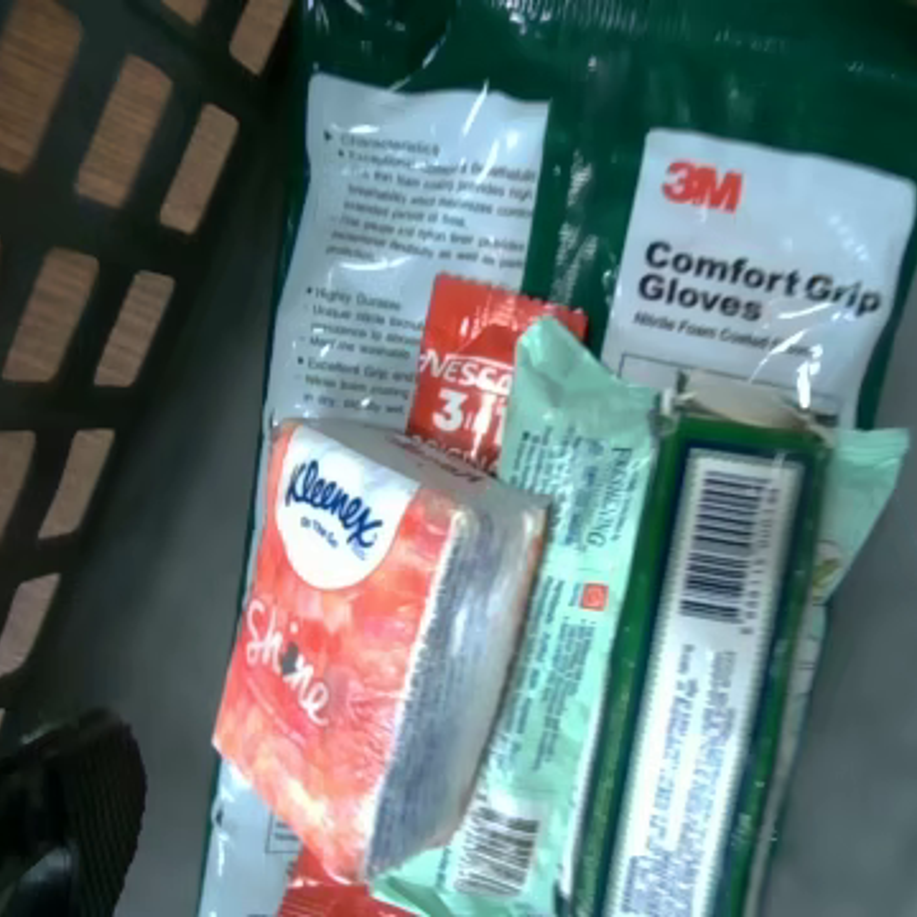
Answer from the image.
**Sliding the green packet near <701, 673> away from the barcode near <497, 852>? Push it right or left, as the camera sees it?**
Right

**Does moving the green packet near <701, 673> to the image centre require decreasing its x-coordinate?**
Yes

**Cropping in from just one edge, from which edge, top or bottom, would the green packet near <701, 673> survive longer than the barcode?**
Bottom

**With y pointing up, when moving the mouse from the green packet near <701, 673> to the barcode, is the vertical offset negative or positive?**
Negative

